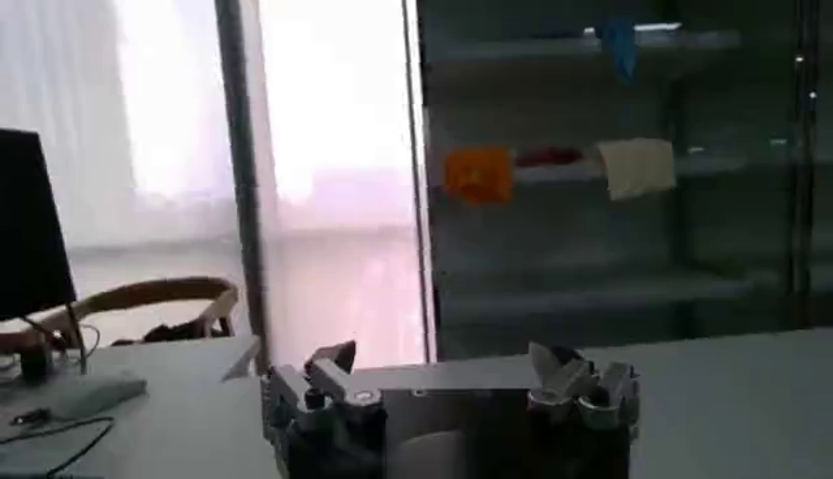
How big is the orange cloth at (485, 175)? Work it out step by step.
Actual size: about 17.6 cm
Endpoints: (445, 175), (510, 175)
Size in pixels = 510 - 445 = 65 px
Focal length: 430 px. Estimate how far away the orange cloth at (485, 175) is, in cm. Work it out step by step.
Distance = focal length * actual size / size in pixels = 430 * 17.6 / 65 = 116.4 cm
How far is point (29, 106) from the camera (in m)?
1.705
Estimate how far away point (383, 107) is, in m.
1.703
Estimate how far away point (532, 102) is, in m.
1.548
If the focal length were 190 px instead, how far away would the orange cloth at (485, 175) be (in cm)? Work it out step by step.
Distance = focal length * actual size / size in pixels = 190 * 17.6 / 65 = 51.4 cm
